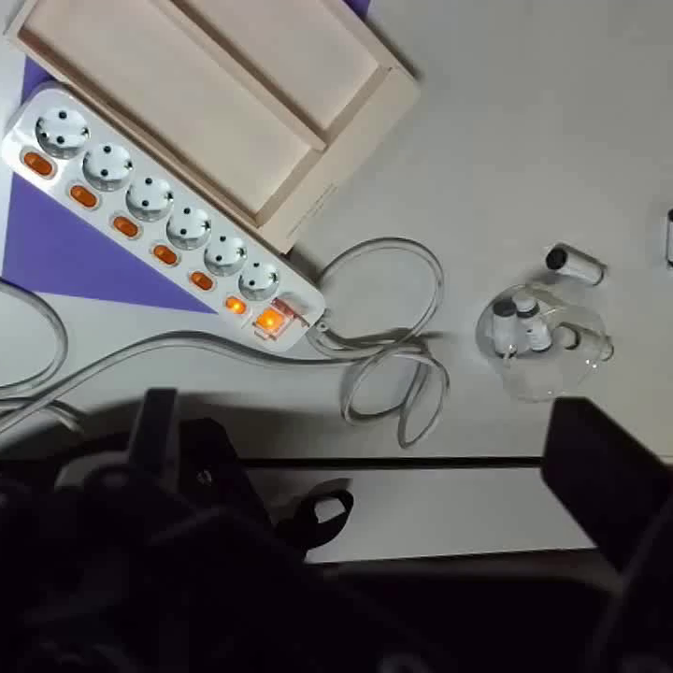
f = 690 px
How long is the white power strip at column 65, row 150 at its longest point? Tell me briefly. Approximately 31.4 centimeters.
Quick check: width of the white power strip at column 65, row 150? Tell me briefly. Around 7.4 centimeters across.
